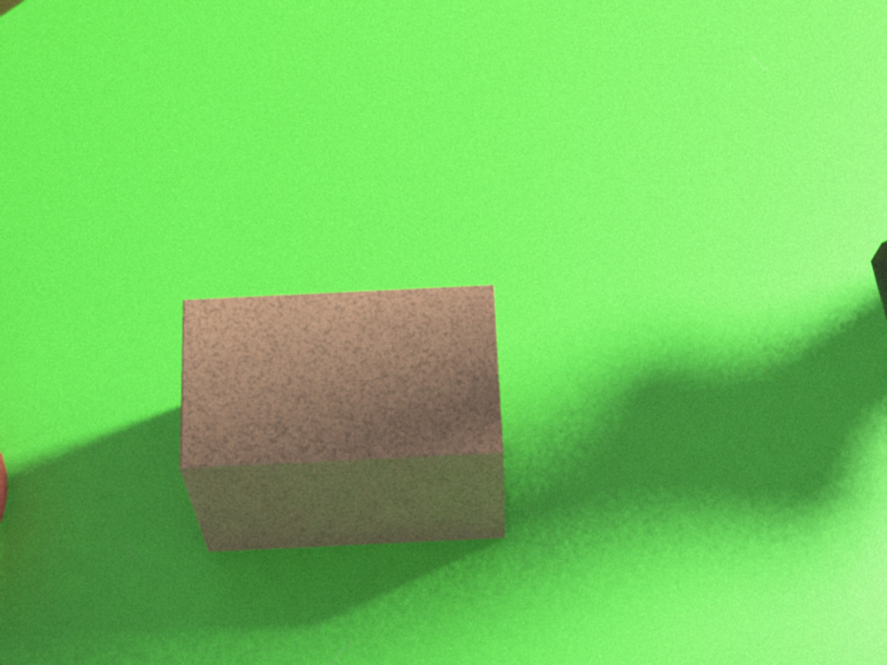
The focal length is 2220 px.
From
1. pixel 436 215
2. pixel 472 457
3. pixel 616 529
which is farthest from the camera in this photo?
pixel 436 215

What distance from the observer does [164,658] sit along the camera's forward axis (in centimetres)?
86.1

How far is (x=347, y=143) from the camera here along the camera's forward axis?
3.165ft

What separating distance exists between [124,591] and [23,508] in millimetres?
56

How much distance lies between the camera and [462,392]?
81.5cm

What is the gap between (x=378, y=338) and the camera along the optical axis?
82.6cm

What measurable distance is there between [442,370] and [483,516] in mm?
71

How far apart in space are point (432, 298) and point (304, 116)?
0.561ft

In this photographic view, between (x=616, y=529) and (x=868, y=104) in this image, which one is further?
(x=868, y=104)

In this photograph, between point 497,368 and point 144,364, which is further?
point 144,364

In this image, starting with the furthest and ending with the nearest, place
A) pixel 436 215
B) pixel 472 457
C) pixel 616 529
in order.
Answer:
pixel 436 215, pixel 616 529, pixel 472 457

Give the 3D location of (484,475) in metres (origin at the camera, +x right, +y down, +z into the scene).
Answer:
(0.015, 0.053, 0.822)

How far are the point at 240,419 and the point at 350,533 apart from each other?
0.082 m

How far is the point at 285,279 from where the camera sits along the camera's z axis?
36.82 inches

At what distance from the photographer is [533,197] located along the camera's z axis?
0.950 m

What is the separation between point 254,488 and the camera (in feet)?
2.704

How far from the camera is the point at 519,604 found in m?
0.867

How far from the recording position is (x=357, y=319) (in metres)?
0.830

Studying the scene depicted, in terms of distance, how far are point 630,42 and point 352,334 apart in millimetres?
234

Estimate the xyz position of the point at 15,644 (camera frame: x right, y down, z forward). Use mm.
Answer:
(-167, 122, 866)

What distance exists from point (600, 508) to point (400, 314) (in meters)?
0.122

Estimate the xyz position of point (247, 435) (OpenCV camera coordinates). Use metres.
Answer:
(-0.072, 0.038, 0.810)

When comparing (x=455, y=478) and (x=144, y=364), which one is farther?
(x=144, y=364)
